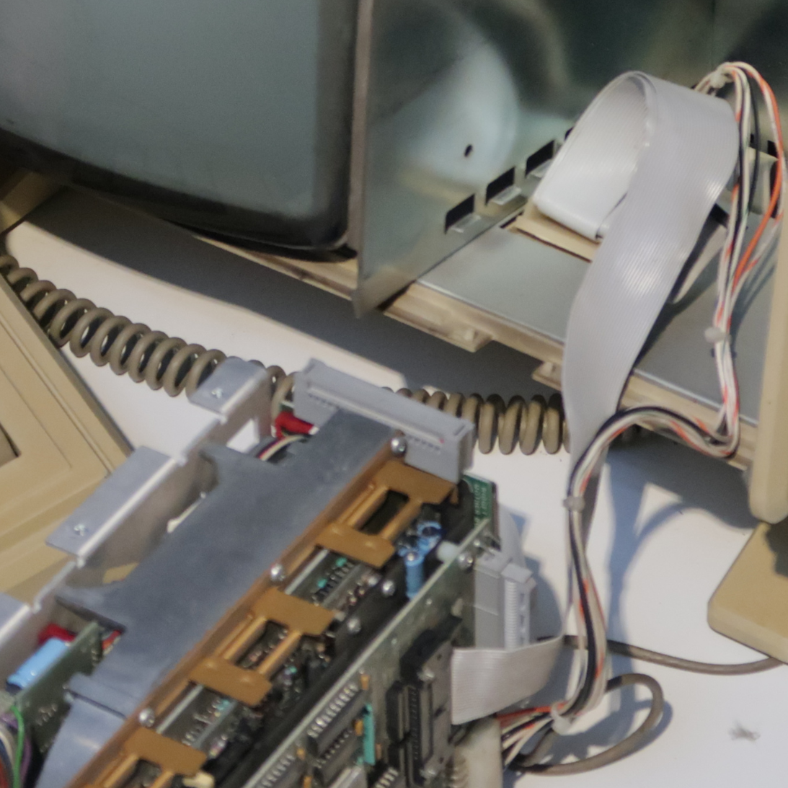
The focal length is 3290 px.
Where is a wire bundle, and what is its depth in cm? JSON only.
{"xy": [656, 417], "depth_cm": 108.1}
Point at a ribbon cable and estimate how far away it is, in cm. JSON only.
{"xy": [634, 228], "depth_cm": 109.6}
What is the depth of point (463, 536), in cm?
104.0
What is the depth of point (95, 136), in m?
1.207
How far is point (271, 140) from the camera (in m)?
1.143
